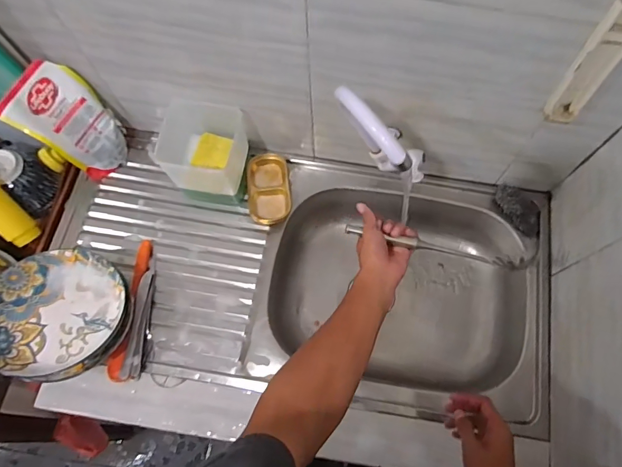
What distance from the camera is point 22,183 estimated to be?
33.80 inches

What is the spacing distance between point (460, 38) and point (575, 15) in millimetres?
137

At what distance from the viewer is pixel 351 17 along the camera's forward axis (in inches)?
22.86

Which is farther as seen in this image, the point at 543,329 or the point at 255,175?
the point at 255,175

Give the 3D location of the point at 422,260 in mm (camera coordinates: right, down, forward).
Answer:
(265, 67, 932)

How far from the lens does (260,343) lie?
76.4cm

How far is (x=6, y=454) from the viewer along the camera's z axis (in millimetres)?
1311

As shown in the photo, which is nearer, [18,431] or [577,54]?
[577,54]

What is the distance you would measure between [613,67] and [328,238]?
1.910ft

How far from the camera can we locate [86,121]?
0.833 metres

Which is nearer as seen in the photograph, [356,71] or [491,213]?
[356,71]

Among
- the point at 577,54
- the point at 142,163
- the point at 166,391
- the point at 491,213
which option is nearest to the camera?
the point at 577,54

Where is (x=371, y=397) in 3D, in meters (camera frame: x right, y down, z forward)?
(0.112, 0.299, 0.709)

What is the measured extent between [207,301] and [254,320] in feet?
0.310

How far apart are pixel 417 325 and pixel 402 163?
53.6 cm

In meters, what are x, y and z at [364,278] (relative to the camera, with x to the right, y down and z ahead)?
(0.079, 0.067, 0.580)

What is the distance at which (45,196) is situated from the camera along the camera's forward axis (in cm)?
88.6

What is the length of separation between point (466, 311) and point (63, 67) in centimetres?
92.9

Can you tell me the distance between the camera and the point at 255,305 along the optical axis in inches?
31.09

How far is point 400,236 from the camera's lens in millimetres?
639

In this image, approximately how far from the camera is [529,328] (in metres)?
0.745

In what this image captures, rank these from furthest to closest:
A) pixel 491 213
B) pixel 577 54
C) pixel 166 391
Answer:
1. pixel 491 213
2. pixel 166 391
3. pixel 577 54

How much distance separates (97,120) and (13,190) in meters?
0.212
